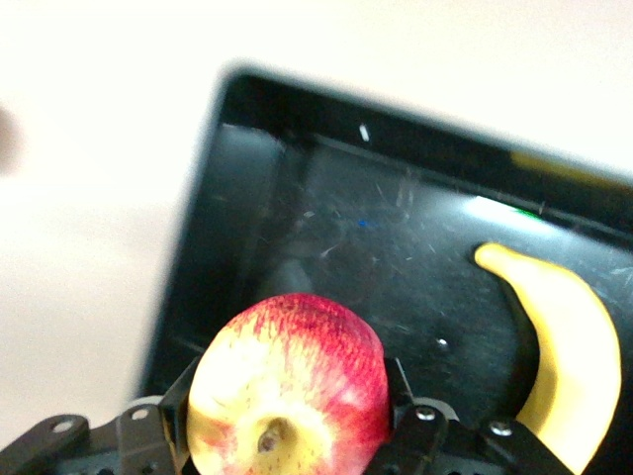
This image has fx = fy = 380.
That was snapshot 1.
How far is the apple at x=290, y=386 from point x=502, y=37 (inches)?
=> 9.7 inches
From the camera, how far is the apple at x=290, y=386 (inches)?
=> 4.5 inches
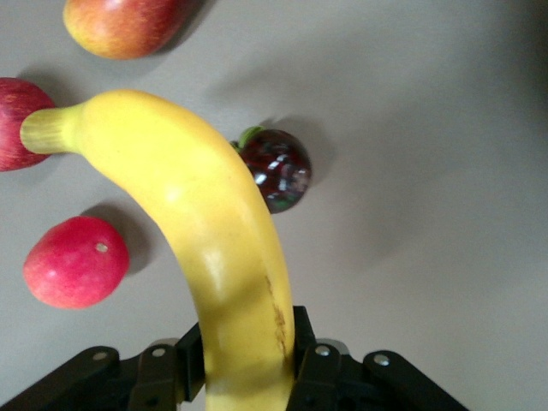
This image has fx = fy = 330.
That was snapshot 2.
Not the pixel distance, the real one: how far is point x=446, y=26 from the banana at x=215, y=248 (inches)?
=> 9.2 inches
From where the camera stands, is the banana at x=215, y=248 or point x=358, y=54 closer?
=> the banana at x=215, y=248
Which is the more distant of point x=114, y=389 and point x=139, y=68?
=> point x=139, y=68
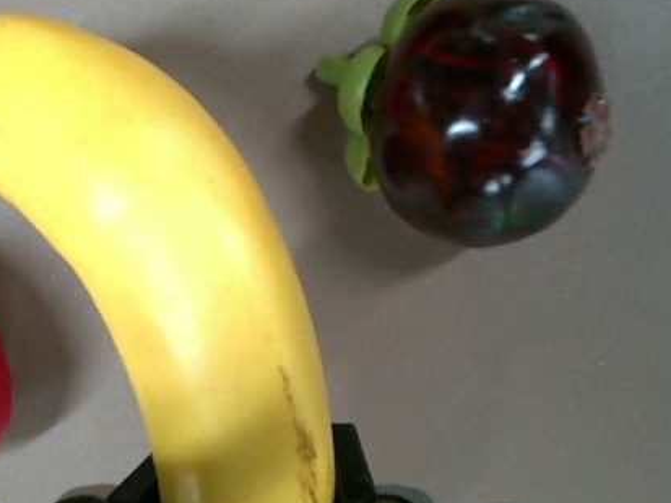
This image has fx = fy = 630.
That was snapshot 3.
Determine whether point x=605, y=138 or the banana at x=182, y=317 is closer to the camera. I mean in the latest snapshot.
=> the banana at x=182, y=317
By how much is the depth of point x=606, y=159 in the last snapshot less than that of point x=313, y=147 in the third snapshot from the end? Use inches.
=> 2.7 inches
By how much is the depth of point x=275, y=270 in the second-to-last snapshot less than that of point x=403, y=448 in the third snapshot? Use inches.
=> 3.7 inches
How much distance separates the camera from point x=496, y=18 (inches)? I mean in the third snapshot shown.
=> 5.3 inches
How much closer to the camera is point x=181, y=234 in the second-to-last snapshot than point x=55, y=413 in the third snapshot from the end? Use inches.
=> 7.8 inches
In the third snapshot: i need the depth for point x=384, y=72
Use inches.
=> 5.9 inches
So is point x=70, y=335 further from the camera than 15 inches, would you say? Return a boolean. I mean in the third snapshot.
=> false
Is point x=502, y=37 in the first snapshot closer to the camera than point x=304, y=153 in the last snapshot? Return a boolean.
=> false
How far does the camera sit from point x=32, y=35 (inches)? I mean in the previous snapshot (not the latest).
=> 10.2 inches
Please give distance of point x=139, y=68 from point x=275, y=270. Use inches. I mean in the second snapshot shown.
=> 8.8 inches
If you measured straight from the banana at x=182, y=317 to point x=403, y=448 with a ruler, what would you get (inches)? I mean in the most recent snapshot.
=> 4.9 inches
